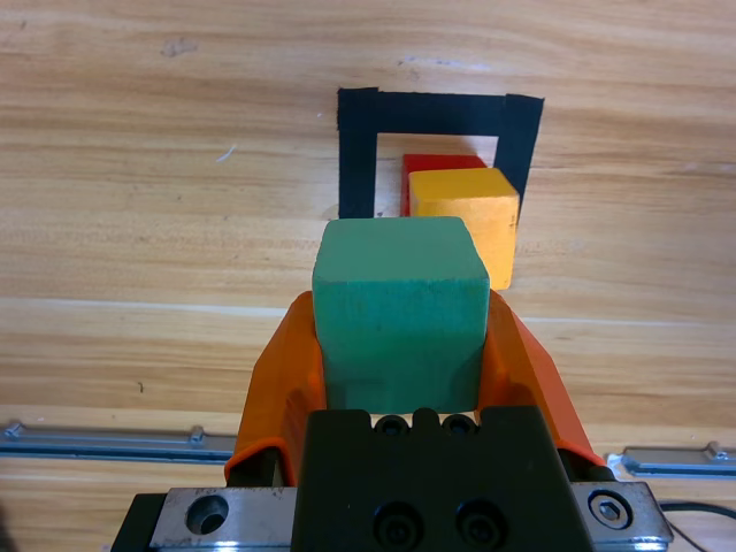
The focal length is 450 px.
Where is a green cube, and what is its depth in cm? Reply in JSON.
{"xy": [403, 286], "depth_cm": 10.4}
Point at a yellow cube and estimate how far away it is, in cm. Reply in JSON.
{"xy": [478, 196], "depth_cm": 16.7}
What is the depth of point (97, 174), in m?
0.24
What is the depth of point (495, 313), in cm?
11.9
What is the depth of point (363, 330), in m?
0.11
